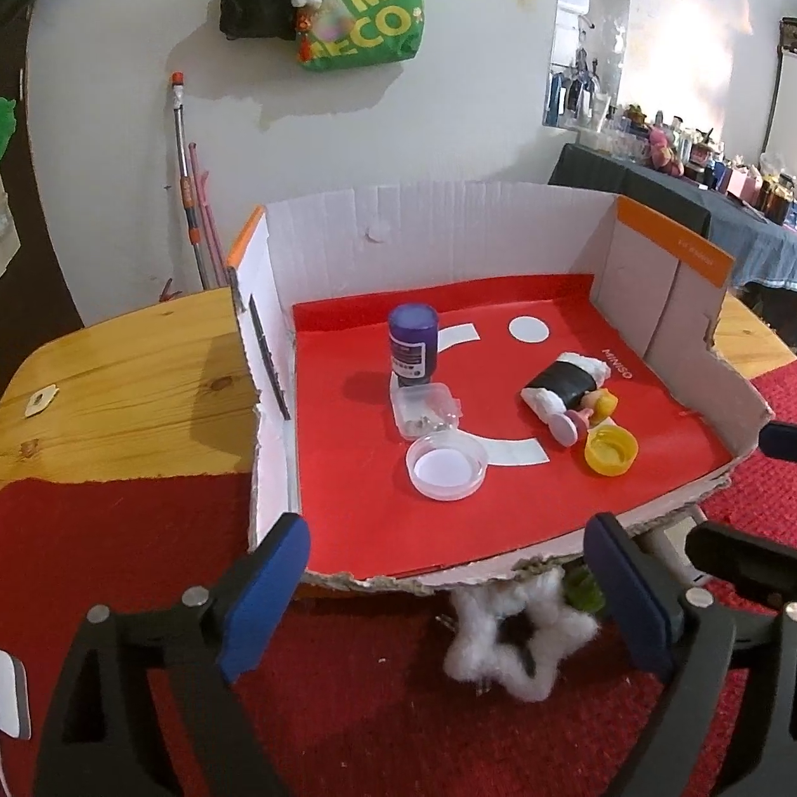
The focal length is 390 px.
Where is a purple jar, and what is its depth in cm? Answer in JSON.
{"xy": [412, 322], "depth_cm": 19.9}
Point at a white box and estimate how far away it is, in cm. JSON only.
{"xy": [366, 240], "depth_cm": 24.9}
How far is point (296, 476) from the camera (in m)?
0.195
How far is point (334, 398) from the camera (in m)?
0.236
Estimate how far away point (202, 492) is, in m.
0.187
